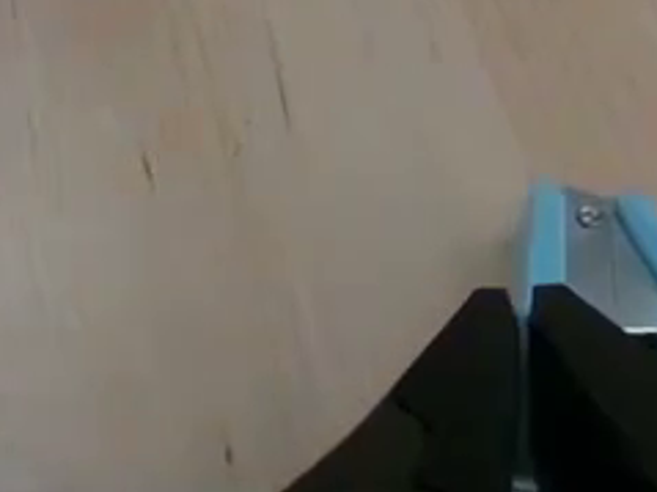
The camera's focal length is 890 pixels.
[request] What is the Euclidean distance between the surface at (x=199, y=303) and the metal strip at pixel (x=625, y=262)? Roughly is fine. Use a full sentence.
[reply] The Euclidean distance from the surface at (x=199, y=303) to the metal strip at pixel (x=625, y=262) measures 68 millimeters.
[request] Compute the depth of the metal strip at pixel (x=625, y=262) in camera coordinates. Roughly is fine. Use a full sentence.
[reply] From the lens, the metal strip at pixel (x=625, y=262) is about 142 millimeters away.
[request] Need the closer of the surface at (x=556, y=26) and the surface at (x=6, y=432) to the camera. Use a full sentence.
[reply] From the camera's viewpoint, the closer of the surface at (x=556, y=26) and the surface at (x=6, y=432) is the surface at (x=6, y=432).
